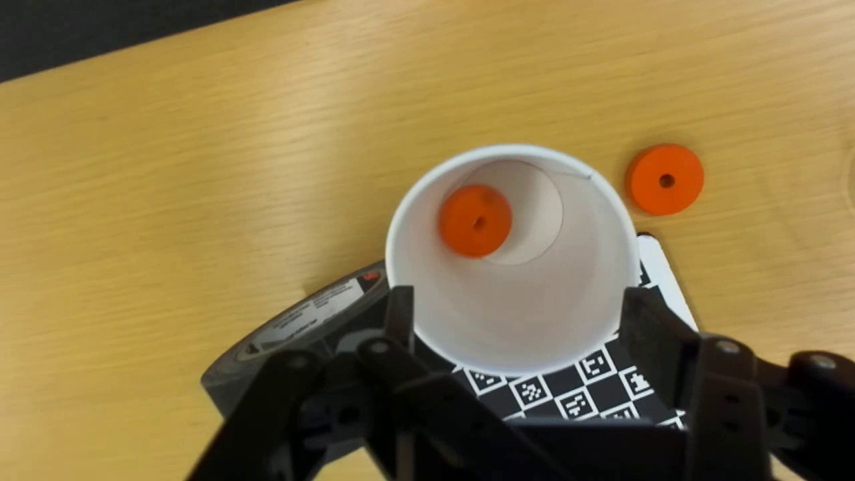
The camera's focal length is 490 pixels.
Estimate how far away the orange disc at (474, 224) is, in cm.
25.2
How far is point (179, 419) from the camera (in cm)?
35.3
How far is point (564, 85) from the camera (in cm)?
25.5
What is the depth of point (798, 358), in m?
0.114
